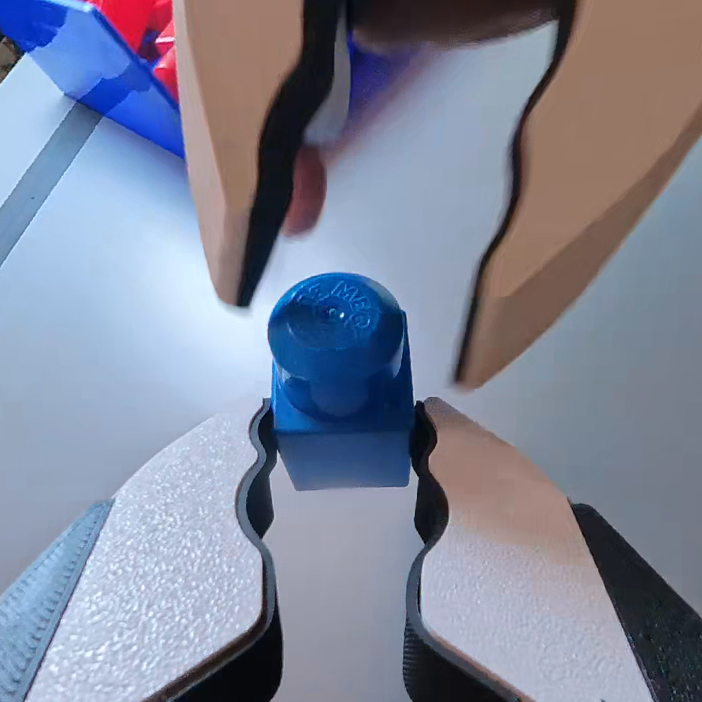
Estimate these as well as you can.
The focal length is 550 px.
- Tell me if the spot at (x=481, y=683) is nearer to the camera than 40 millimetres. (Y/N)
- N
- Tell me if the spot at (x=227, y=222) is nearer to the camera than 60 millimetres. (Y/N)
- N
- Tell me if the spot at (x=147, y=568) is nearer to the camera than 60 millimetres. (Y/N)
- N
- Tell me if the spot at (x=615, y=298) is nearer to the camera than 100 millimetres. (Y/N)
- N
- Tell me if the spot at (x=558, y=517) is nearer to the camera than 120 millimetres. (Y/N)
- Y
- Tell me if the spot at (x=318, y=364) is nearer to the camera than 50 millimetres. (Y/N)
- N
